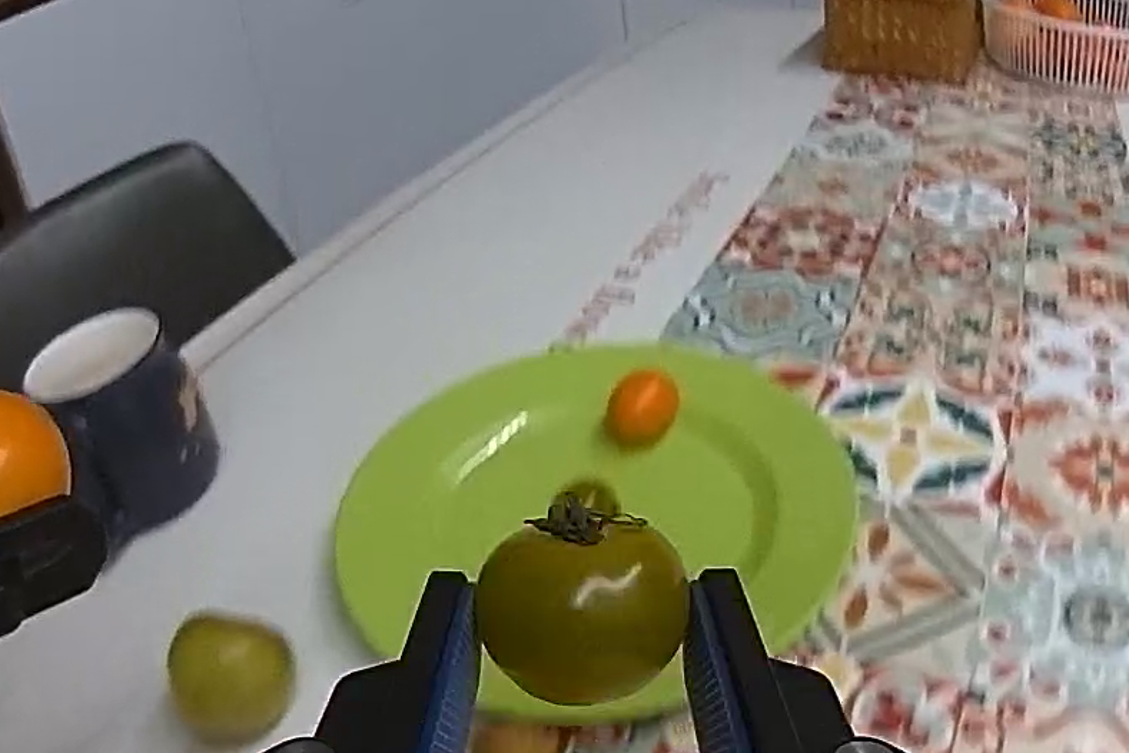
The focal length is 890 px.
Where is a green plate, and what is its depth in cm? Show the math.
Location: (747, 481)
Edge pixels: (341, 501), (855, 495)
Size in the image = √((855 - 341)² + (501 - 495)²) = 514 px
Physical size ≈ 22.0 cm
Depth = focal length × physical size / size in the image = 890 × 22.0 / 514 = 38.1 cm
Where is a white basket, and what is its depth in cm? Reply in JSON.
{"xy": [1128, 47], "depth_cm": 73.0}
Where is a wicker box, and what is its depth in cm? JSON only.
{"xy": [897, 16], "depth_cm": 81.6}
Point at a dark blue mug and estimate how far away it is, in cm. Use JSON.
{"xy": [150, 390], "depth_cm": 38.1}
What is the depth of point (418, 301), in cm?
56.4
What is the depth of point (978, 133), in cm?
71.1
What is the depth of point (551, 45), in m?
1.776
